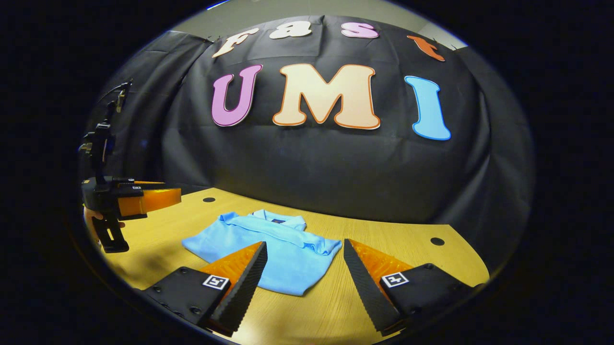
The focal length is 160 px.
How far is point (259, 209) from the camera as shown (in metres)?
0.530

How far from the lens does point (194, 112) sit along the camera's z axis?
0.566m

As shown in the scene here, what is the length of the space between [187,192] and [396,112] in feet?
3.473

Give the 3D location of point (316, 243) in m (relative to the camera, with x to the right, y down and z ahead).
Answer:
(0.021, 0.178, 0.331)

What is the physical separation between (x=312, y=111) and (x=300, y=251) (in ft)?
1.563

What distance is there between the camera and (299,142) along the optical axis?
51.1 cm

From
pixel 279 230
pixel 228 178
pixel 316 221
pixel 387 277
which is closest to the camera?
pixel 387 277

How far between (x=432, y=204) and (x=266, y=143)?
2.260 feet

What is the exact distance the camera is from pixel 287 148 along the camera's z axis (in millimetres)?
524

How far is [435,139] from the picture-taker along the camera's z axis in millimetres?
392

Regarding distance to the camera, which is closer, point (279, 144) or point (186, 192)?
point (279, 144)

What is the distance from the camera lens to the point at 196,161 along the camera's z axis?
633 millimetres

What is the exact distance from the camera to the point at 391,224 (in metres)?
0.474

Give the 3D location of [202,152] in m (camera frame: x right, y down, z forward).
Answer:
(-0.505, -0.131, 0.608)

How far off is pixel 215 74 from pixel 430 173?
43.08 inches

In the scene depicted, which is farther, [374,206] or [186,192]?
[186,192]

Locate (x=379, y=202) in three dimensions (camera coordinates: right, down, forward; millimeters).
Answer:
(250, 102, 490)

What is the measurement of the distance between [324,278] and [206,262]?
0.780 ft

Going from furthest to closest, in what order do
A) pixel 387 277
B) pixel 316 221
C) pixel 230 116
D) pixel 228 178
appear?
1. pixel 228 178
2. pixel 230 116
3. pixel 316 221
4. pixel 387 277

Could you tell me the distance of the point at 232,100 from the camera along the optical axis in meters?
0.517

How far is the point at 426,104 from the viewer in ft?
1.232

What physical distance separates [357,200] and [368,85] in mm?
473
